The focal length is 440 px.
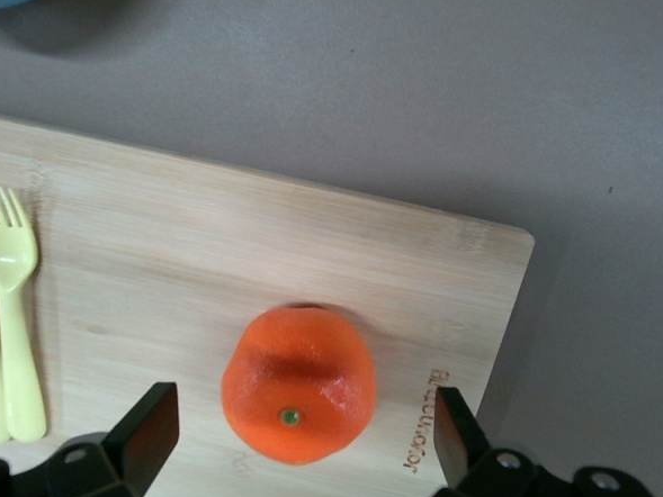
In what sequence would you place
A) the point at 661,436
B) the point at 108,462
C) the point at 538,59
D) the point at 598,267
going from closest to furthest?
the point at 108,462, the point at 538,59, the point at 598,267, the point at 661,436

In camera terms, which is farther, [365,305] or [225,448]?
[225,448]

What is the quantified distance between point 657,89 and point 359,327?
19.1 cm

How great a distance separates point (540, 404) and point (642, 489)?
0.175 meters

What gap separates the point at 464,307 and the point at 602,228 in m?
0.085

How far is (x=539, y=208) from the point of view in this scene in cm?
22.8

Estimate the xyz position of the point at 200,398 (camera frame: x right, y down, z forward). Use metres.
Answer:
(-0.077, 0.089, 0.258)

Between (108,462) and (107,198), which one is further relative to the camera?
(107,198)

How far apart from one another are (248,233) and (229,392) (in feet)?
0.263

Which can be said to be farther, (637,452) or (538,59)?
(637,452)

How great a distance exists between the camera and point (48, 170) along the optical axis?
0.229m

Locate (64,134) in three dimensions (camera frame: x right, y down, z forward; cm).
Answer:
(-13.8, -5.9, 22.5)

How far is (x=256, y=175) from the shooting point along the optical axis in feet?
0.731

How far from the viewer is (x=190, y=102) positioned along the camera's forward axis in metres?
0.228

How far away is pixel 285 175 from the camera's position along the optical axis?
232mm

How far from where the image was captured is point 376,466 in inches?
10.27

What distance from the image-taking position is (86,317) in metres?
0.250

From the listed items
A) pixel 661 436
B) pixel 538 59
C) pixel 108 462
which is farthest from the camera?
pixel 661 436

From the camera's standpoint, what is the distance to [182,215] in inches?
9.07

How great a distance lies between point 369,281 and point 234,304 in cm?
7.5

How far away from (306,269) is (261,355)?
5.6 cm

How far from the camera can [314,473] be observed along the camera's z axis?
0.872ft

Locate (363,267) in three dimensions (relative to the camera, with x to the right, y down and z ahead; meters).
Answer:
(0.017, 0.010, 0.230)
